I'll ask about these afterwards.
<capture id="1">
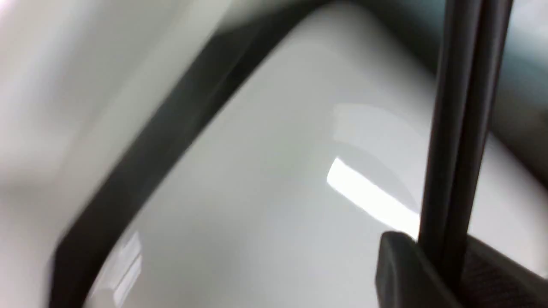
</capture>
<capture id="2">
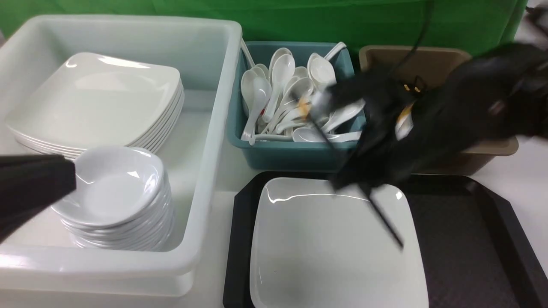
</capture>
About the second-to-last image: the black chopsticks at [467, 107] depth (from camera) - 3.8 inches
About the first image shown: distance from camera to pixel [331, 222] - 10.7 inches
